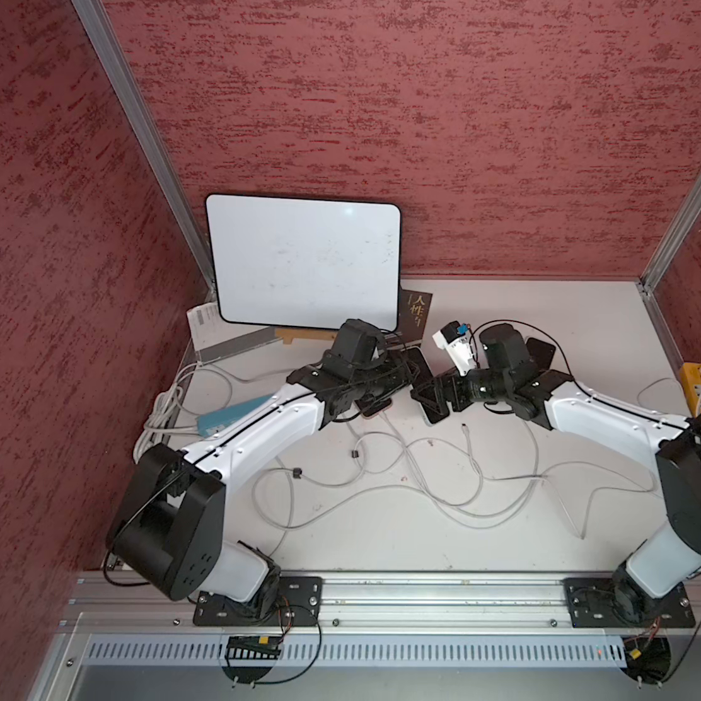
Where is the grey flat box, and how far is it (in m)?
(215, 341), 1.088 m
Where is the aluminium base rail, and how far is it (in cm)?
(495, 606), 76.5 cm
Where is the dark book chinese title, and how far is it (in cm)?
(415, 304), 116.0 cm
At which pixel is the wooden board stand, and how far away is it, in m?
(288, 335), 1.091 m
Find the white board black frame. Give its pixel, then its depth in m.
(278, 261), 1.007 m
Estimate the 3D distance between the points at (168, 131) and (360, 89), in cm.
42.0
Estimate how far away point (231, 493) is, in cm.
46.9
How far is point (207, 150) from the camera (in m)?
0.986
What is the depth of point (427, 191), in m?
1.060
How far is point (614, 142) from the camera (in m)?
0.970
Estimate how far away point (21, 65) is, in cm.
65.5
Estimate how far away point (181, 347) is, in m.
1.125
